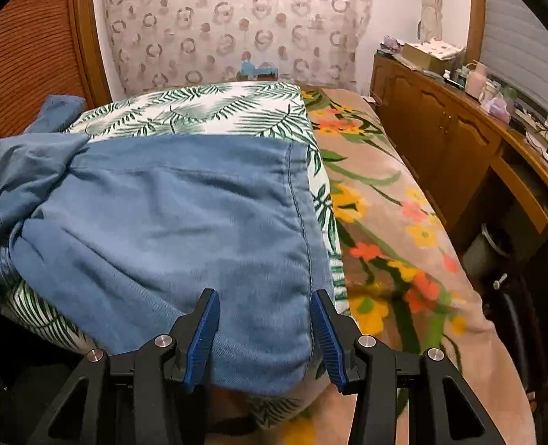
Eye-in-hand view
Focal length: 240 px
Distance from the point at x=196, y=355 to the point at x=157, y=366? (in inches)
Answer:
Approx. 0.6 in.
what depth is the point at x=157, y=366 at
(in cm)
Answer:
Approx. 6.0 cm.
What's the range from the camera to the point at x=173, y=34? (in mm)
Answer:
Approx. 1426 mm.
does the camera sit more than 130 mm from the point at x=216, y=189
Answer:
Yes.
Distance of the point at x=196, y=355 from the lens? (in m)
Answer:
Approx. 0.072 m.
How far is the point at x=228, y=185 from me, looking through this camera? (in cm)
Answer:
Approx. 17.3 cm.
